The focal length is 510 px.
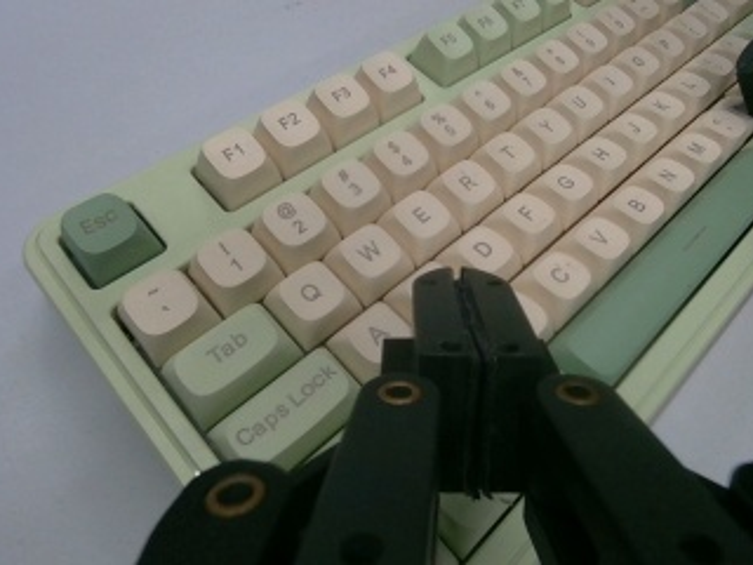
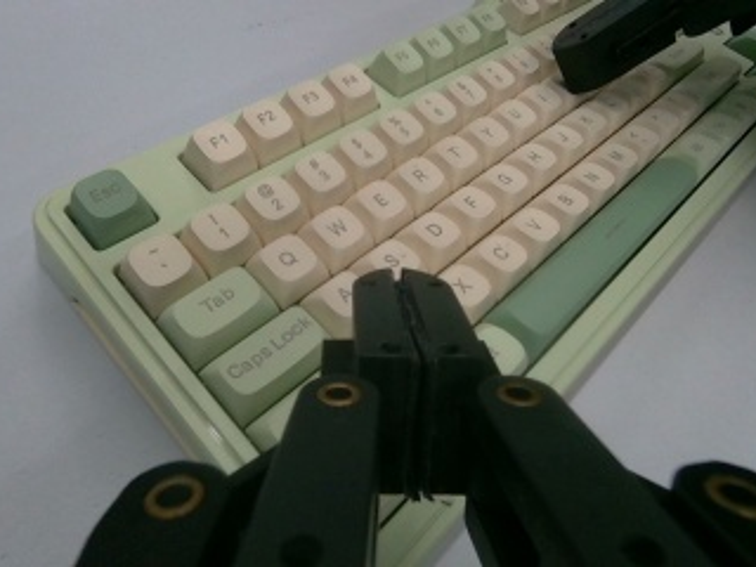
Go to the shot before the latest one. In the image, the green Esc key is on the left.
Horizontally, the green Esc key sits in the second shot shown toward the left.
